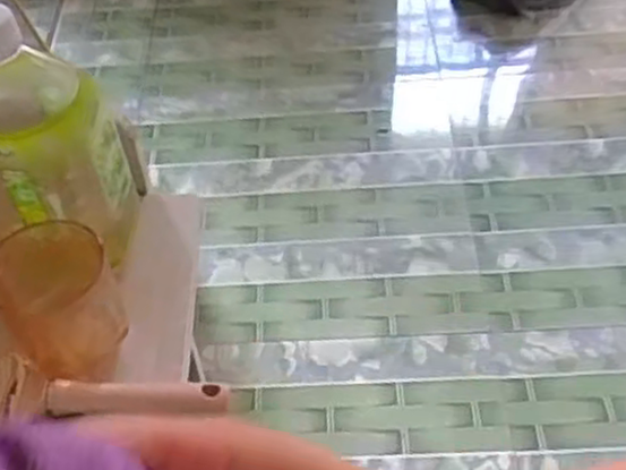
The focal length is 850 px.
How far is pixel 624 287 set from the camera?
1.356 metres

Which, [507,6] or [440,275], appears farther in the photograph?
[507,6]

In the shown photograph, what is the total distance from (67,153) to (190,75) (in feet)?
4.285

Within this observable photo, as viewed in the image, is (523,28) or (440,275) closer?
(440,275)

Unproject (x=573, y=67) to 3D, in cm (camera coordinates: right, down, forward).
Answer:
(51.5, -33.2, 170.7)

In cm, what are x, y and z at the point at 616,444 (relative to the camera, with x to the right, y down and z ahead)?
(41.7, 28.8, 118.2)

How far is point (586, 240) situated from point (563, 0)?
0.687 metres

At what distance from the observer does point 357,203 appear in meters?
1.495

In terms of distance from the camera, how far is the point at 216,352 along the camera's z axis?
129.8 centimetres

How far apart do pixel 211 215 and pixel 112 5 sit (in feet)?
2.367

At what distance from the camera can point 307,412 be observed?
1.215m

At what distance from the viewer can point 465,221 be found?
4.807ft

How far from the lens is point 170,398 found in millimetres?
533

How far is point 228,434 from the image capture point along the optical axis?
23.8cm

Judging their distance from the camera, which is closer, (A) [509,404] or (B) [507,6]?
(A) [509,404]

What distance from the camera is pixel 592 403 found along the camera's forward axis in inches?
48.20

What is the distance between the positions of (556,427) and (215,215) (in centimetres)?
66.5

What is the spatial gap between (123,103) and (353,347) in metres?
0.761

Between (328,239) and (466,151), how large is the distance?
0.336 metres

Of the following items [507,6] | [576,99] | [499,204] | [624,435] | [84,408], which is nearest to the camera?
[84,408]

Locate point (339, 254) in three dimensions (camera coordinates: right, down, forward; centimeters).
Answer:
(4.4, 3.3, 143.8)

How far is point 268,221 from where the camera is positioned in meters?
1.484

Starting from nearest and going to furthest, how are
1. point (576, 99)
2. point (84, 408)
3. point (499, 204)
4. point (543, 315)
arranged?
point (84, 408) < point (543, 315) < point (499, 204) < point (576, 99)
